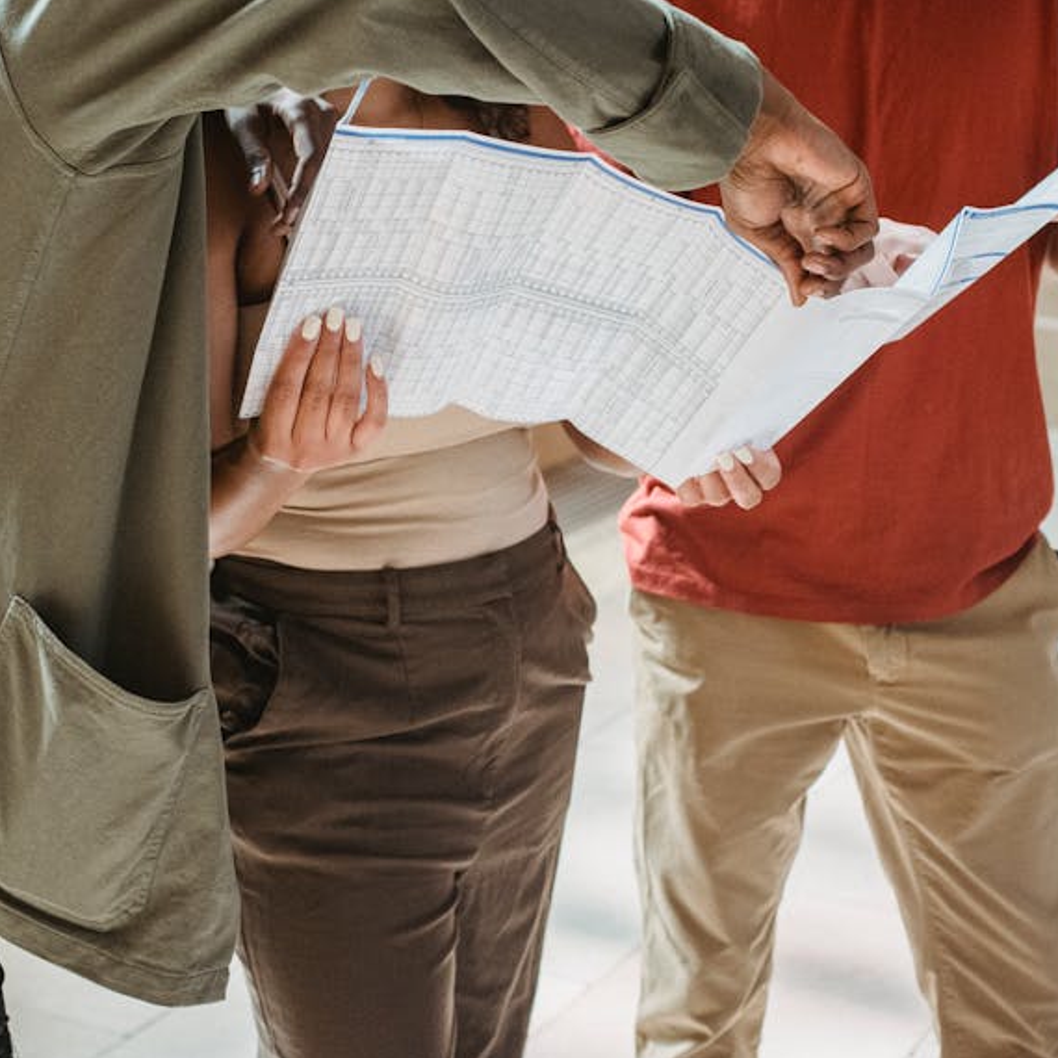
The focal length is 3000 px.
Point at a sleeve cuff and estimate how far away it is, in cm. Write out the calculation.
Position in the image: (689, 110)
Endpoints: (646, 180), (732, 41)
Apparent size = sqrt((732 - 646)**2 + (180 - 41)**2) = 163 px
Physical size ~ 12.6 cm
Distance = focal length * physical size / apparent size = 3000 * 12.6 / 163 = 231.9 cm
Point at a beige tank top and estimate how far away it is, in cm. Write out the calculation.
Position in the image: (407, 490)
Endpoints: (292, 494), (544, 490)
Apparent size = sqrt((544 - 292)**2 + (494 - 490)**2) = 252 px
Physical size ~ 25.6 cm
Distance = focal length * physical size / apparent size = 3000 * 25.6 / 252 = 304.8 cm
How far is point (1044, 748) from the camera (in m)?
3.464
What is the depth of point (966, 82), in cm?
329.5
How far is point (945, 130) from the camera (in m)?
3.306
